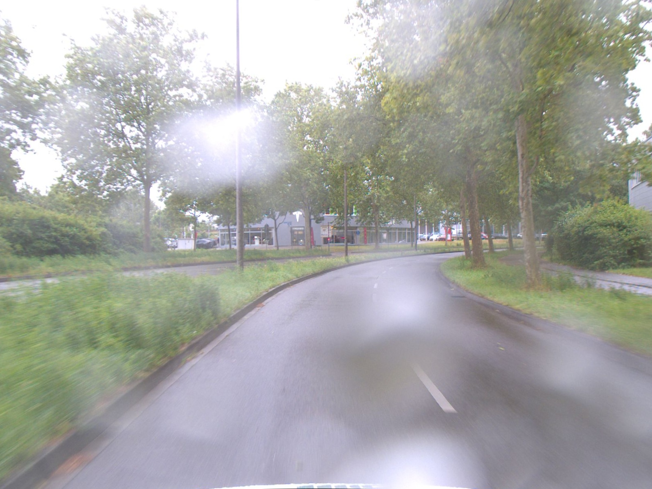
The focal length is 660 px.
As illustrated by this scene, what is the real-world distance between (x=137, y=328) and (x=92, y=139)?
32.6m

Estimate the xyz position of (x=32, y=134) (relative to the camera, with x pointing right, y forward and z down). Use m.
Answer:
(-11.21, 24.95, -4.02)

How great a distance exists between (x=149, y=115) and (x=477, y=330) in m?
30.3

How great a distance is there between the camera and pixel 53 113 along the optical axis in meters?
24.5

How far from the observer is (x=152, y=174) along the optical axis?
3944 cm

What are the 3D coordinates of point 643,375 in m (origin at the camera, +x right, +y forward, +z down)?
(4.04, 8.46, 1.59)

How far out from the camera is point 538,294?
17.7 m

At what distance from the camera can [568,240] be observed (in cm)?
4550

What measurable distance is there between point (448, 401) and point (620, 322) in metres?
6.58

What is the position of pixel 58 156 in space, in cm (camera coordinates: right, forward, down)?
(-1528, 3735, -479)

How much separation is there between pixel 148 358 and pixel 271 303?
1032cm

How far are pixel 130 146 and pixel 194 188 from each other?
933 cm

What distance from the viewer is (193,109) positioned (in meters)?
37.7

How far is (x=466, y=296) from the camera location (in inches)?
852

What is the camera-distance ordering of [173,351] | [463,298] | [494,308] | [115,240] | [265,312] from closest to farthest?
[173,351], [265,312], [494,308], [463,298], [115,240]

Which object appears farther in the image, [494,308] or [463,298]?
[463,298]

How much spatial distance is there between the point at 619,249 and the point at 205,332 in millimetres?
28254

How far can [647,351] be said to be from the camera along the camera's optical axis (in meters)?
9.10

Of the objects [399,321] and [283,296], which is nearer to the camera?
[399,321]

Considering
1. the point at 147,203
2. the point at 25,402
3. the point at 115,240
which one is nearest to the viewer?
the point at 25,402

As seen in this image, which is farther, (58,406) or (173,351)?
(173,351)

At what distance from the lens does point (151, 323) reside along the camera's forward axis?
8741 mm

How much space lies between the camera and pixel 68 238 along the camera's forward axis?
44.9 m
